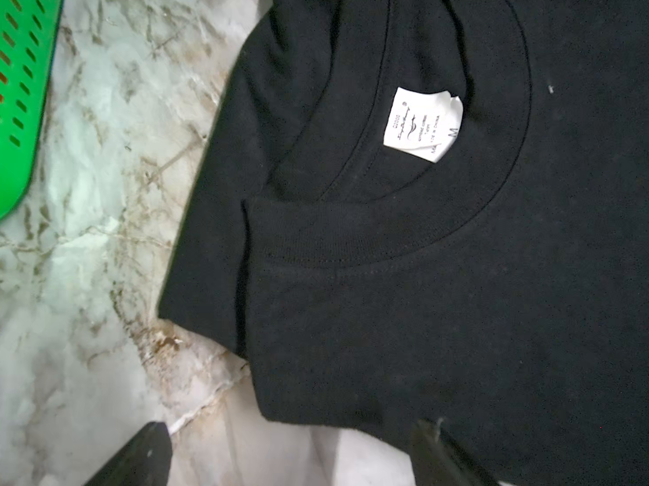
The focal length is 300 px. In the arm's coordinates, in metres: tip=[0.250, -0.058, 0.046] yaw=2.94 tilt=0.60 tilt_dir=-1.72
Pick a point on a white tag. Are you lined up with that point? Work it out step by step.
White tag: at (426, 116)
Where the gripper would land if lowered straight down: (296, 402)
Gap right in the picture ≈ 0.064 m
Gap up in the picture ≈ 0.123 m
Picture right, in the arm's axes = (cos(yaw), sin(yaw)) = (cos(2.94), sin(2.94)) = (-0.980, 0.200)
Picture up, in the arm's axes = (-sin(yaw), cos(yaw)) = (-0.200, -0.980)
Move = gap right * picture right + gap up * picture up = 0.064 * (-0.980, 0.200) + 0.123 * (-0.200, -0.980) = (-0.087, -0.108) m
New position = tip + move = (0.250, -0.058) + (-0.087, -0.108) = (0.163, -0.166) m
Distance to move = sqrt((-0.087)^2 + (-0.108)^2) = 0.139 m
Lined up (within 0.02 m)? 0.139 >= 0.02, so no
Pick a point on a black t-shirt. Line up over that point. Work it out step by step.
Black t-shirt: at (493, 288)
Where the gripper would land if lowered straight down: (296, 402)
Gap right in the picture ≈ 0.087 m
Gap up in the picture ≈ 0.045 m
Picture right, in the arm's axes = (cos(yaw), sin(yaw)) = (cos(2.94), sin(2.94)) = (-0.980, 0.200)
Picture up, in the arm's axes = (-sin(yaw), cos(yaw)) = (-0.200, -0.980)
Move = gap right * picture right + gap up * picture up = 0.087 * (-0.980, 0.200) + 0.045 * (-0.200, -0.980) = (-0.094, -0.027) m
New position = tip + move = (0.250, -0.058) + (-0.094, -0.027) = (0.156, -0.085) m
Distance to move = sqrt((-0.094)^2 + (-0.027)^2) = 0.098 m
Lined up to begin with (within 0.02 m)? 0.098 >= 0.02, so no
